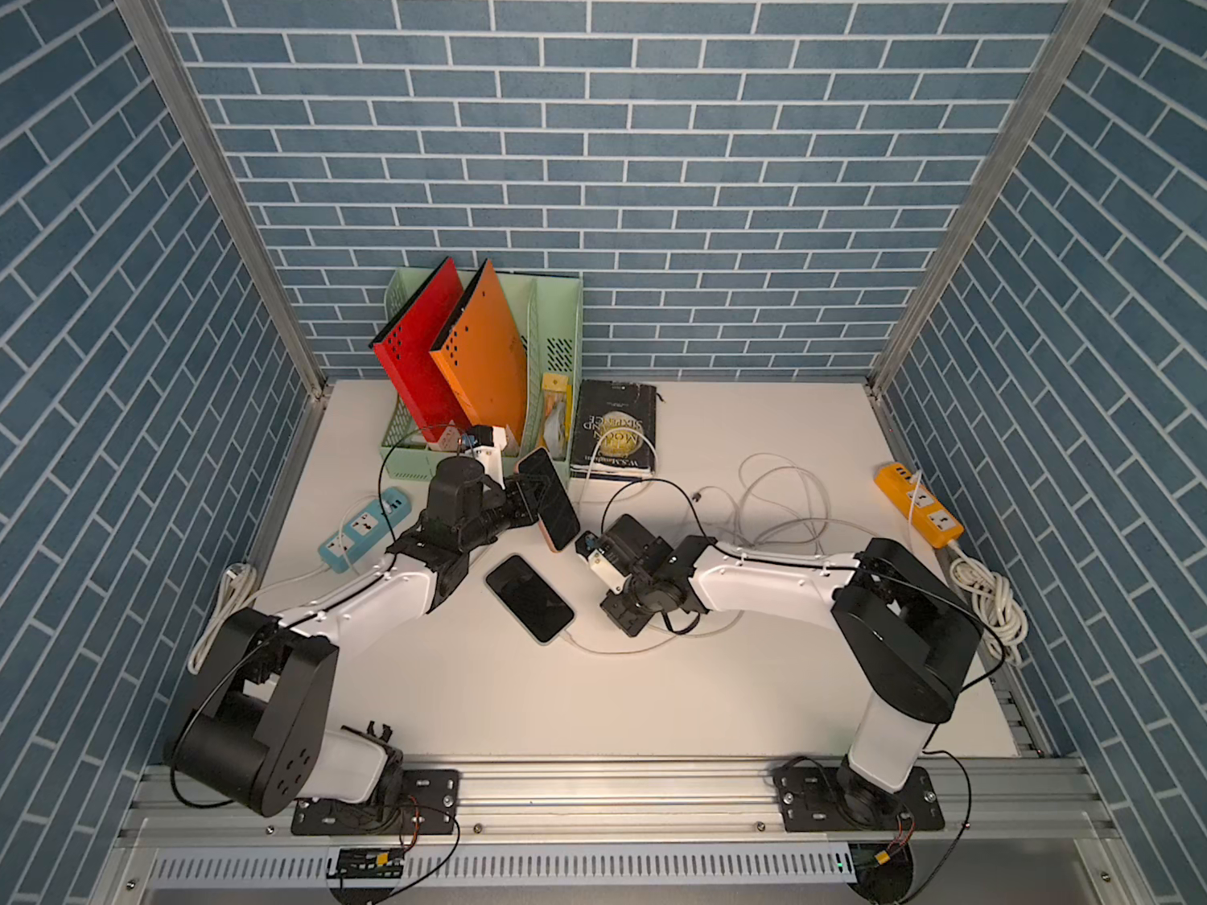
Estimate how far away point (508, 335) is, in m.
1.078
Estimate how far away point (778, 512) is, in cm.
103.7
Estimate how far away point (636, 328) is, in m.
1.168
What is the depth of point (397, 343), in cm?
88.5
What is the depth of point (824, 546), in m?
0.990
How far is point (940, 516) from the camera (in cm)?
99.2
